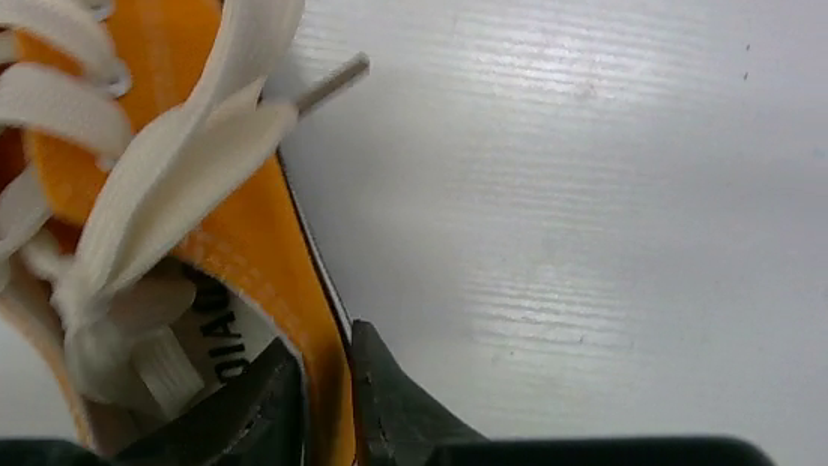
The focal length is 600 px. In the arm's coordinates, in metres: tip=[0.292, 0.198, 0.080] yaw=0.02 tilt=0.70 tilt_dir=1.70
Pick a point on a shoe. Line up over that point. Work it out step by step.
Shoe: pixel (71, 51)
Spot straight below the gripper: (348, 289)
Gap right in the image ≈ -0.053 m
Gap up in the image ≈ 0.068 m
Image right, in the arm's axes = (cos(yaw), sin(yaw)) = (cos(0.02), sin(0.02)) = (1.000, 0.020)
Image up, in the arm's axes = (-sin(yaw), cos(yaw)) = (-0.020, 1.000)
Move = gap right · image right + gap up · image up = -0.053 · (1.000, 0.020) + 0.068 · (-0.020, 1.000) = (-0.054, 0.067) m
New position = tip + move = (0.292, 0.198) + (-0.054, 0.067) = (0.238, 0.265) m
Length of the move = √((-0.054)² + 0.067²) = 0.086 m
Lined up already (within 0.02 m)? 0.086 ≥ 0.02, so no
